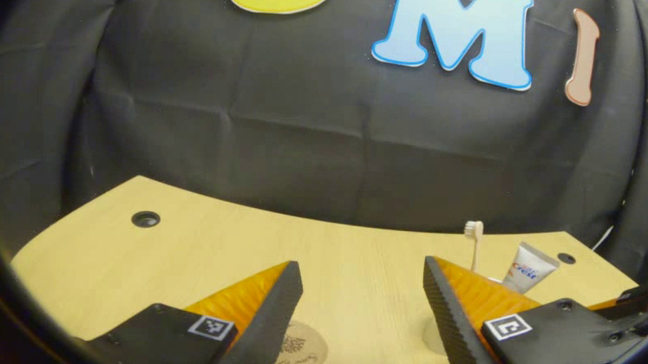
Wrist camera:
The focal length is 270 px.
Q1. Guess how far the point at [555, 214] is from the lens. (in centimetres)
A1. 63.9 centimetres

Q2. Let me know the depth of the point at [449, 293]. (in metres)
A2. 0.101 metres

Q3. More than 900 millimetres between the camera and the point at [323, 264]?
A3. no

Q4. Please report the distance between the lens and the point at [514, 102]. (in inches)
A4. 20.7 inches

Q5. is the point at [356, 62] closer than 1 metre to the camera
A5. yes

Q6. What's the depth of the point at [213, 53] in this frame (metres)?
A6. 0.579 metres

